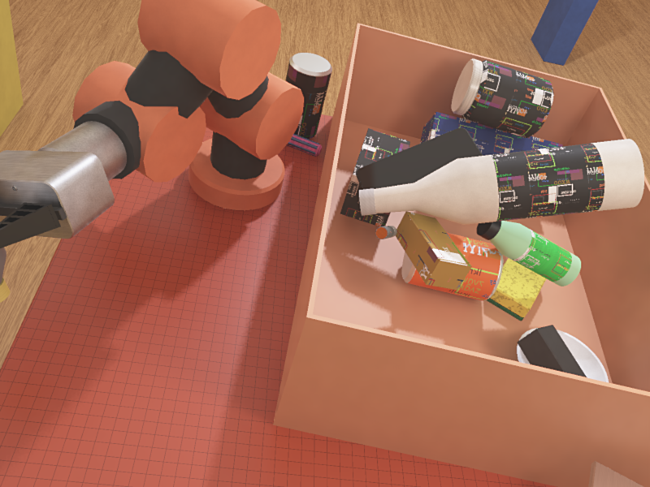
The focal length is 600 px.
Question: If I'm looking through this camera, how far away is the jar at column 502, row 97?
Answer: around 0.846 meters

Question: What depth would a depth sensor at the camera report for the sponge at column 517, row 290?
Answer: around 0.769 meters

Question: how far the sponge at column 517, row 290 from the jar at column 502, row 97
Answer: around 0.278 meters

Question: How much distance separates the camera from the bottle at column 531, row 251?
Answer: around 0.715 meters

